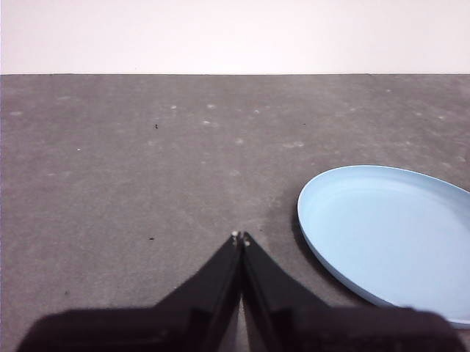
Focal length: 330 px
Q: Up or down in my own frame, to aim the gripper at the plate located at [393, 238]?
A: down
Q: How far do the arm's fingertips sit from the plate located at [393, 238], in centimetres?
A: 23.3 cm
